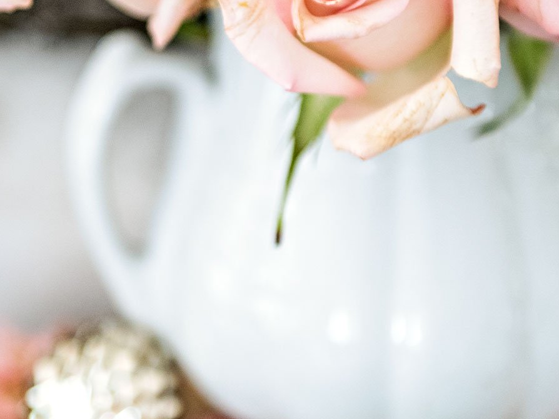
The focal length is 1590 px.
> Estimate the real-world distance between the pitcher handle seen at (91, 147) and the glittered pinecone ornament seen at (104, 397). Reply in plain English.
The 3D distance between the pitcher handle seen at (91, 147) and the glittered pinecone ornament seen at (104, 397) comes to 0.07 meters.
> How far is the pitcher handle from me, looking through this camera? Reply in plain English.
The camera sees the pitcher handle at a depth of 0.42 meters.
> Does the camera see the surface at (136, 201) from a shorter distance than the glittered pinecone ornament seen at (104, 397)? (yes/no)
No
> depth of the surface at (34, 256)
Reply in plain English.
From where the picture was taken, the surface at (34, 256) is about 0.52 meters away.
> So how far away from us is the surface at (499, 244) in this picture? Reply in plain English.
Along the camera's viewing axis, the surface at (499, 244) is 0.38 meters out.
